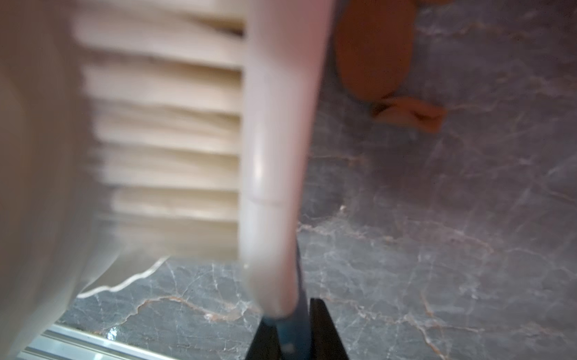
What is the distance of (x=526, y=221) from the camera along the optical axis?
0.11m

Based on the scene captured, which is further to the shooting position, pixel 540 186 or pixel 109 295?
pixel 109 295

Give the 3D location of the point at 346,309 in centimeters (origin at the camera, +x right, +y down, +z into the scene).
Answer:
(3.6, 7.5, 14.3)

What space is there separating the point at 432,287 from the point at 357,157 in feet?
0.28

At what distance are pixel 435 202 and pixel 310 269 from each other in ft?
0.24

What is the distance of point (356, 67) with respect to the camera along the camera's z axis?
0.305ft

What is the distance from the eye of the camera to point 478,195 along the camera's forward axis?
108mm

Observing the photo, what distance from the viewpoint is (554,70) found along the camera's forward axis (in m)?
0.09

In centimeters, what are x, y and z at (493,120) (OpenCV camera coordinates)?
(8.6, -2.3, 9.6)

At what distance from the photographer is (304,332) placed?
7.1 cm

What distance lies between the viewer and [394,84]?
0.309ft

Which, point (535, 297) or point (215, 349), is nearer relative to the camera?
point (535, 297)

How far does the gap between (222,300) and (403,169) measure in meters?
0.13

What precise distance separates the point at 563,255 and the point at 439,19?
0.13 meters

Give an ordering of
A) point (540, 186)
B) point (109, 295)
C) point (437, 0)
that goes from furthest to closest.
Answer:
point (109, 295) > point (540, 186) > point (437, 0)

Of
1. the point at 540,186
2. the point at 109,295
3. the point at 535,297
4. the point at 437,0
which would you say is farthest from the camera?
the point at 109,295

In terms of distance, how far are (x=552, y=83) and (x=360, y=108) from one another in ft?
0.24

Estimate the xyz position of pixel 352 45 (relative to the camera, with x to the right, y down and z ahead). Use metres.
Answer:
(0.025, -0.049, 0.090)

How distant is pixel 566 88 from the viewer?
89 mm

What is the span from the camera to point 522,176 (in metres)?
0.10

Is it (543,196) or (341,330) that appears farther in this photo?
(341,330)

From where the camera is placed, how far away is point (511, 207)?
0.11 metres
